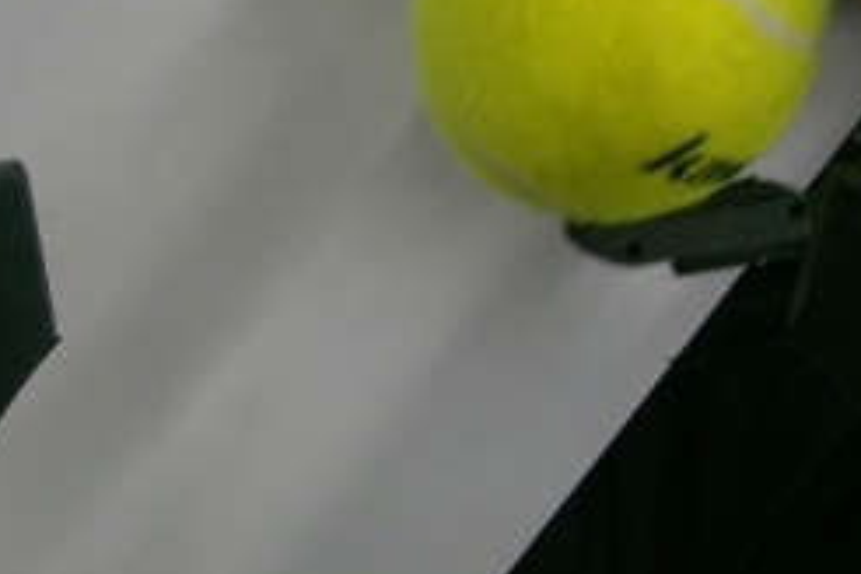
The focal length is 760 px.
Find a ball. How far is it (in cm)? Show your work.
Position in the image: (621, 12)
Opposite edges: (414, 19), (824, 19)
Apparent span = 824 - 414 = 410 px
Actual span ~ 6.2 cm
Distance = focal length * actual span / apparent span = 760 * 6.2 / 410 = 11.5 cm
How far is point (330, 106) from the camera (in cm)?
19.0
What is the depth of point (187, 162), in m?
0.185
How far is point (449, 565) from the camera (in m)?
0.215
